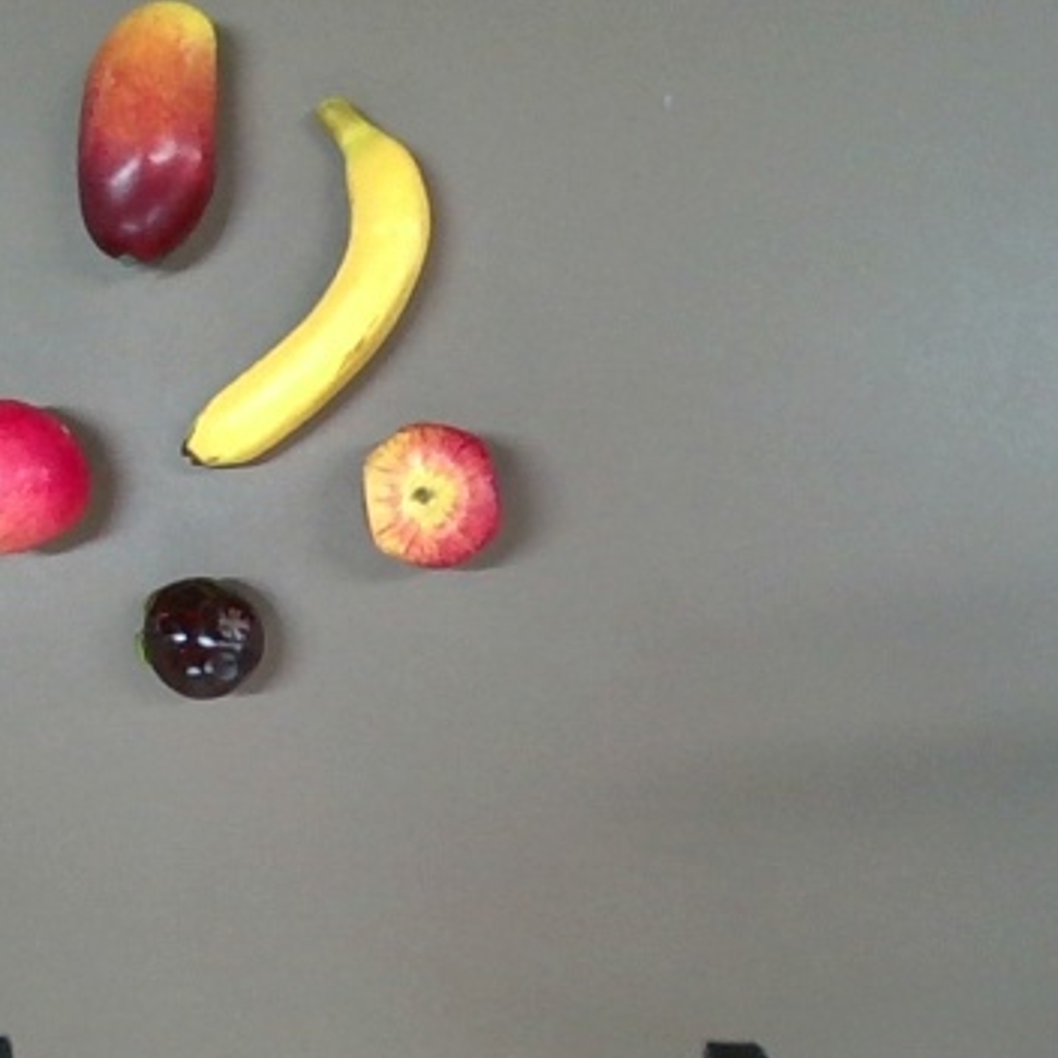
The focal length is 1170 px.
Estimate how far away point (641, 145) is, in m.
0.575
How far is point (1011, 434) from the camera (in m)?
0.578
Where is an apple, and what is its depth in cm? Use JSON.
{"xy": [431, 491], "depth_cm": 54.0}
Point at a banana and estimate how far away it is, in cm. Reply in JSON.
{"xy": [323, 350], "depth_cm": 56.0}
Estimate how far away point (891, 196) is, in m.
0.569
